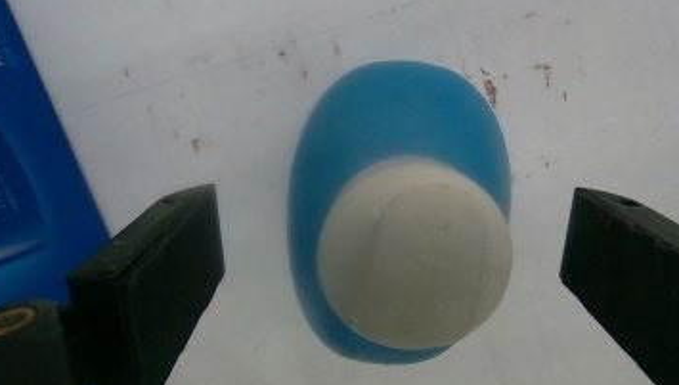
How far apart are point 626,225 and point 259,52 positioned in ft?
0.70

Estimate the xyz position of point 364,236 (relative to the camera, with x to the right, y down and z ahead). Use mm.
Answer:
(4, 7, 66)

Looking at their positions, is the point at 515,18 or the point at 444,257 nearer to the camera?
the point at 444,257

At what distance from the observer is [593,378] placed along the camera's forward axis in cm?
29.9

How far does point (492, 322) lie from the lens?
291 millimetres

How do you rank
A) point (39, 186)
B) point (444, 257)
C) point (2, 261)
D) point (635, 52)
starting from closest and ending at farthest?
point (444, 257), point (2, 261), point (39, 186), point (635, 52)

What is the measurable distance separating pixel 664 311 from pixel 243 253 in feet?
0.78

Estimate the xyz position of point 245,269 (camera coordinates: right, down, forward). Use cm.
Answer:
(-6.2, 5.0, 27.8)

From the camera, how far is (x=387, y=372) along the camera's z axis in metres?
0.30

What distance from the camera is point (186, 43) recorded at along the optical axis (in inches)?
9.57

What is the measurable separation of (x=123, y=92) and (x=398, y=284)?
0.798 ft

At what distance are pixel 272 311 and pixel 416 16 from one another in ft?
0.69

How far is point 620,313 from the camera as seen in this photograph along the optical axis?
0.08 metres

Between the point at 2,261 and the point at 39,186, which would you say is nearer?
the point at 2,261

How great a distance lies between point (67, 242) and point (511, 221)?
0.879ft

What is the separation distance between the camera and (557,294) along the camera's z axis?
284 millimetres

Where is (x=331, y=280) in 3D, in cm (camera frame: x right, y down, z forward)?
(-0.1, 1.5, 7.1)

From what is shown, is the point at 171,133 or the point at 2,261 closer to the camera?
the point at 2,261

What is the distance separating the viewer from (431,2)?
23.6cm

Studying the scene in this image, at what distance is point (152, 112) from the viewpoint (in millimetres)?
253

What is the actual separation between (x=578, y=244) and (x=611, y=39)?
8.49 inches

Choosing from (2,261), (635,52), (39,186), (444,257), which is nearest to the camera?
(444,257)

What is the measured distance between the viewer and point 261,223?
0.27 meters
